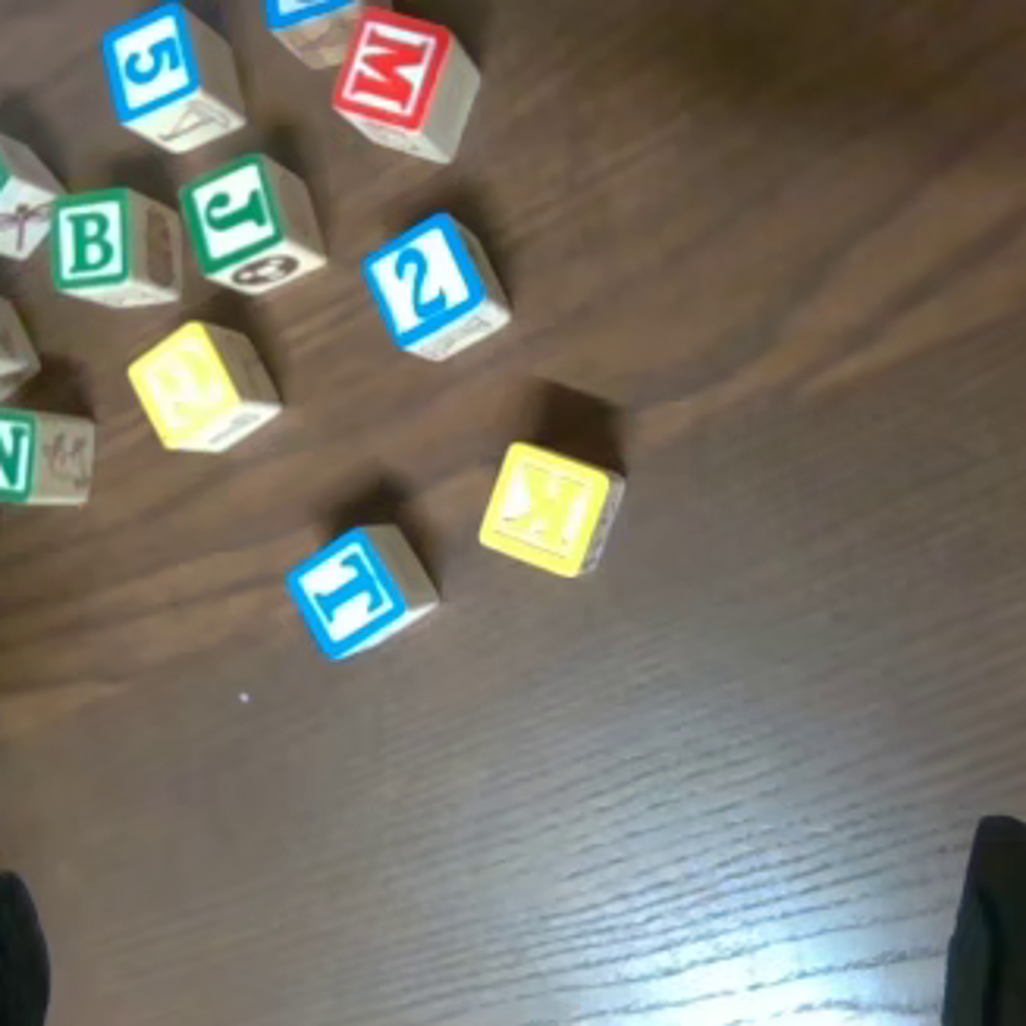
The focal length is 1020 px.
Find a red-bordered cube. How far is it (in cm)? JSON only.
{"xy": [406, 89], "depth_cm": 28.9}
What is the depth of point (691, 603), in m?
0.30
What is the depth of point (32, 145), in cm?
36.2
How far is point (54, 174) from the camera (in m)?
0.36
